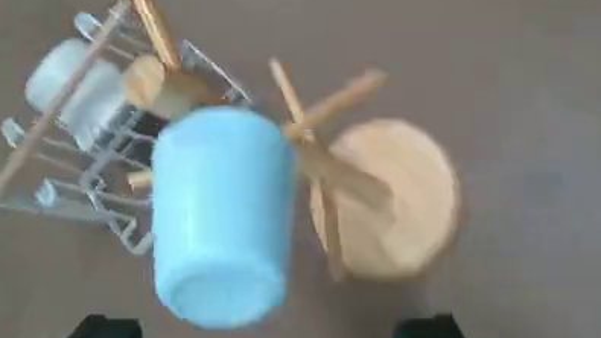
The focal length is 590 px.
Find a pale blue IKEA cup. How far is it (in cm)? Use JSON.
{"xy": [224, 165], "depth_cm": 26.9}
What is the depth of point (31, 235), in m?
0.782
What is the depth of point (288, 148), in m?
0.297
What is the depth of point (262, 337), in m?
0.597
